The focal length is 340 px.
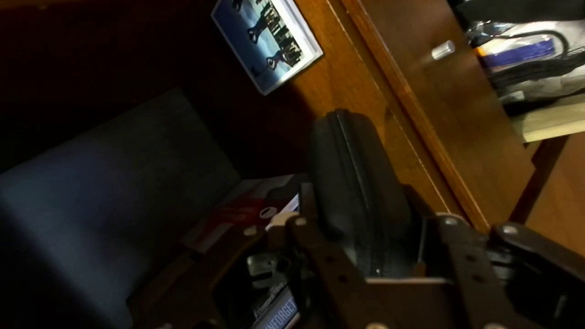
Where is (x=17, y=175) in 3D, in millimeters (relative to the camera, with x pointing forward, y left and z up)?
(461, 381, -12)

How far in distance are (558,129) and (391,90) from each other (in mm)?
210

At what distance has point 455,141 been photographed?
1.035ft

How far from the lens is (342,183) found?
161 millimetres

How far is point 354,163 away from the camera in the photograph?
166 mm

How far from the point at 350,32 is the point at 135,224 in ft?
1.436

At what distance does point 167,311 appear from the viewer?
83 millimetres

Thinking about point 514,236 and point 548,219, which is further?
point 548,219

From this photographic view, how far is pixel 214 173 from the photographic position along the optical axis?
61.6 cm

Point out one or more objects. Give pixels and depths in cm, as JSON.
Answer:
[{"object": "black bag", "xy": [361, 169], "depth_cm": 16.3}]

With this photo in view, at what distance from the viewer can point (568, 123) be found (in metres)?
0.356

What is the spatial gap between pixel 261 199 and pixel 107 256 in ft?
0.820

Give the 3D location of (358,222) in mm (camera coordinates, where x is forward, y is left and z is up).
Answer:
(146, -28, -24)

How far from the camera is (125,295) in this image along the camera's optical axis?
513 mm

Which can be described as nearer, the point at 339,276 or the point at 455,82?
the point at 339,276

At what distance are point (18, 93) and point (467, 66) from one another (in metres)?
0.439

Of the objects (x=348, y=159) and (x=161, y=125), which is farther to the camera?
(x=161, y=125)

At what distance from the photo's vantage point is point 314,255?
97mm
